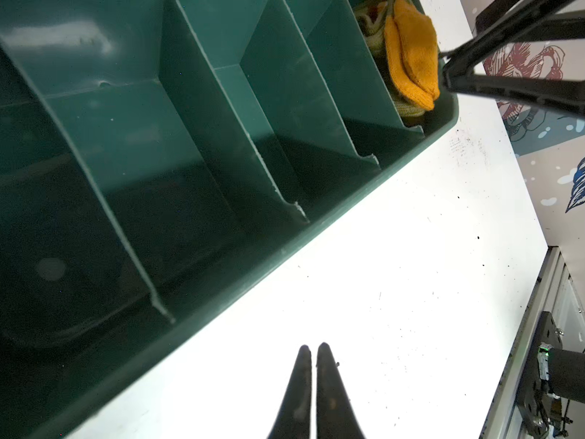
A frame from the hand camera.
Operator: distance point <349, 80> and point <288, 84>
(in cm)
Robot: 5.3 centimeters
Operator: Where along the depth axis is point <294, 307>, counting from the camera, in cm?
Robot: 18.5 centimeters
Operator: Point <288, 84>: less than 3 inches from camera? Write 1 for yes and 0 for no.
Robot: 0
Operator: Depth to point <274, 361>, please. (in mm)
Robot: 171 millimeters
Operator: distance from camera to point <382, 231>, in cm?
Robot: 24.4 centimeters
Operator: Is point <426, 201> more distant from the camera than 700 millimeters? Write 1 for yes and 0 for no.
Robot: 0
